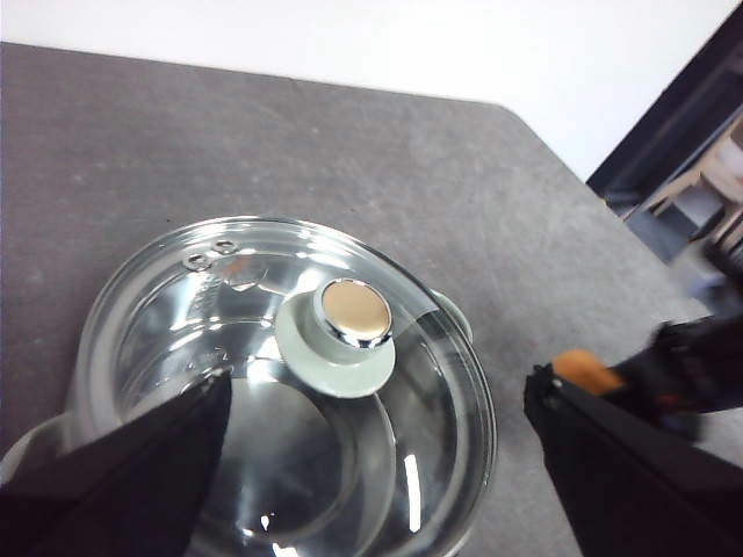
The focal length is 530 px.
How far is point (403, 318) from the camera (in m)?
0.39
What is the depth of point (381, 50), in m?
0.85
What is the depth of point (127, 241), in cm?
47.6
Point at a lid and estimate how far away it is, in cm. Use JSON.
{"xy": [360, 440], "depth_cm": 39.5}
